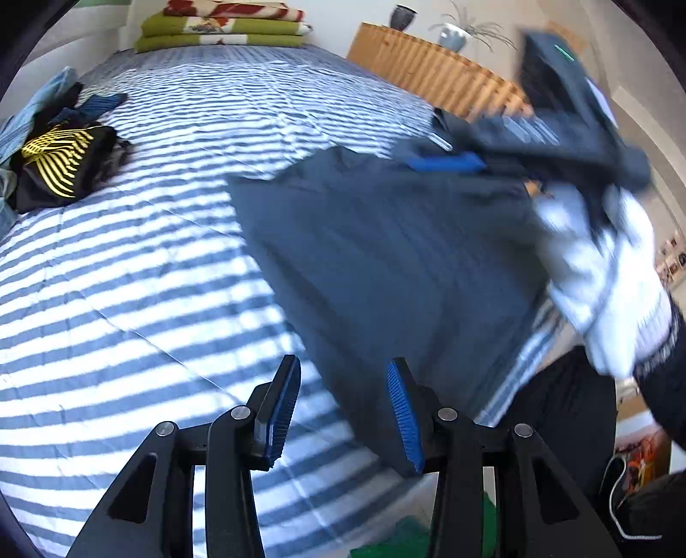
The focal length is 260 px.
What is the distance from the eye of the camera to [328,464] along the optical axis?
0.118 meters

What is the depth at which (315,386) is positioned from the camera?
0.464ft

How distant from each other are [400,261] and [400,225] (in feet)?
0.137

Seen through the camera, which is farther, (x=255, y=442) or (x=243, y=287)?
(x=243, y=287)

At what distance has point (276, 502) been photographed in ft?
0.316

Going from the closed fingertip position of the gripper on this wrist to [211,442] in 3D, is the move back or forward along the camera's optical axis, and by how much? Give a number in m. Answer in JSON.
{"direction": "back", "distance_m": 0.077}

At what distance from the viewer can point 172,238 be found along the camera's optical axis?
15.8cm

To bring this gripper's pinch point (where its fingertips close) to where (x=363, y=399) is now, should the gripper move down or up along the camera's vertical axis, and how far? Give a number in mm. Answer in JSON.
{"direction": "down", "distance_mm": 29}

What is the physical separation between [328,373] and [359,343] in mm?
29

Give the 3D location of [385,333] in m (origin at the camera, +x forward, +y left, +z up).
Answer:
(0.172, -0.029, -0.028)

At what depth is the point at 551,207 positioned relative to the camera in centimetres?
12.2

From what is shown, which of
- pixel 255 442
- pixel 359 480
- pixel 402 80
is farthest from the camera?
pixel 402 80

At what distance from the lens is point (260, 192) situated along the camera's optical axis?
0.681ft

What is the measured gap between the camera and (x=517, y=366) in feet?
0.631

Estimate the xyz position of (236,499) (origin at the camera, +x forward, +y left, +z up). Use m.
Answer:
(0.039, 0.022, -0.043)

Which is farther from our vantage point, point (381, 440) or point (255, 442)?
point (381, 440)

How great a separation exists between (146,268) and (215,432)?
13.7cm

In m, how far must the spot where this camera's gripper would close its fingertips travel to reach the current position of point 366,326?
0.045

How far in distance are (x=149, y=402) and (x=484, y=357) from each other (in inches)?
9.14

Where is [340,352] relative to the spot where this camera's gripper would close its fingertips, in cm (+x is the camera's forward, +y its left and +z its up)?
(2.6, 0.1, -0.2)

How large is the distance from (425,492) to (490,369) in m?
0.110

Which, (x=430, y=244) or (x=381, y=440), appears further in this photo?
(x=430, y=244)

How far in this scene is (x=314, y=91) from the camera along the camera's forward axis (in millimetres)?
411

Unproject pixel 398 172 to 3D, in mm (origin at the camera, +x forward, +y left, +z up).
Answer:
(270, -63, 132)

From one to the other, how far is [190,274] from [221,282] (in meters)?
0.022

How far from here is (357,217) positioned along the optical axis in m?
0.220

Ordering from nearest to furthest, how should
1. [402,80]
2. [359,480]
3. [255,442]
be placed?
[255,442] < [359,480] < [402,80]
